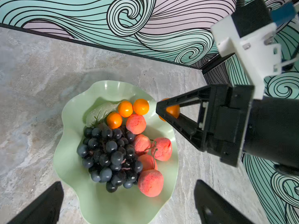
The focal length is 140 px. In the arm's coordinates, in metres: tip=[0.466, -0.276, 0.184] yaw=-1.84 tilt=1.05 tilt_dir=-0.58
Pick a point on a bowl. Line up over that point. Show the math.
Bowl: pixel (118, 207)
Spot straight below the gripper: (86, 189)
Offset right in the picture ≈ 0.051 m
Offset up in the picture ≈ -0.022 m
Picture right, in the arm's axes = (cos(yaw), sin(yaw)) = (cos(-1.84), sin(-1.84)) = (-0.266, -0.964)
Picture up, in the arm's axes = (-sin(yaw), cos(yaw)) = (0.964, -0.266)
Move = offset right × picture right + offset up × picture up = 0.051 × (-0.266, -0.964) + (-0.022) × (0.964, -0.266) = (-0.035, -0.043) m
Goal = tip + move = (0.466, -0.276) + (-0.035, -0.043) = (0.431, -0.319) m
Distance to move = √((-0.035)² + (-0.043)²) = 0.055 m
Lined up before the move (within 0.02 m)? 0.055 ≥ 0.02, so no
